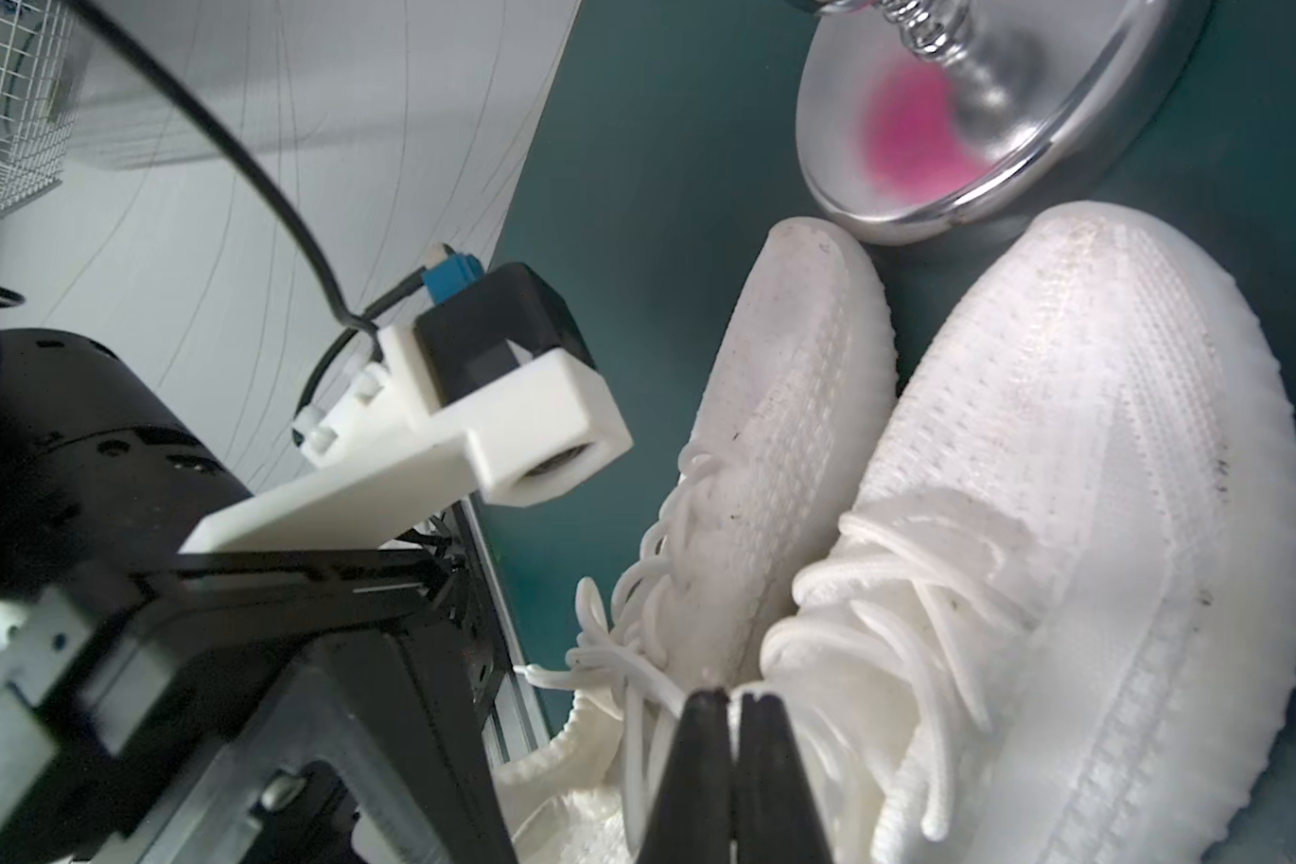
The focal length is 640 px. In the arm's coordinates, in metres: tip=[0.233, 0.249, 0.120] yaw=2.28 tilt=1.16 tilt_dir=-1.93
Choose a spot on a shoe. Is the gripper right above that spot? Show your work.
Shoe: at (1032, 659)
Going straight down, the gripper lands at: (909, 737)
Gap right in the picture ~ 0.018 m
Gap up in the picture ~ 0.013 m
Picture right, in the arm's axes = (cos(yaw), sin(yaw)) = (cos(2.28), sin(2.28)) = (-0.651, 0.759)
Picture up, in the arm's axes = (-sin(yaw), cos(yaw)) = (-0.759, -0.651)
Move = gap right * picture right + gap up * picture up = 0.018 * (-0.651, 0.759) + 0.013 * (-0.759, -0.651) = (-0.022, 0.005) m
Goal = tip + move = (0.233, 0.249) + (-0.022, 0.005) = (0.211, 0.254) m
Distance to move = sqrt((-0.022)**2 + 0.005**2) = 0.023 m
Lined up (within 0.02 m)? 0.023 >= 0.02, so no
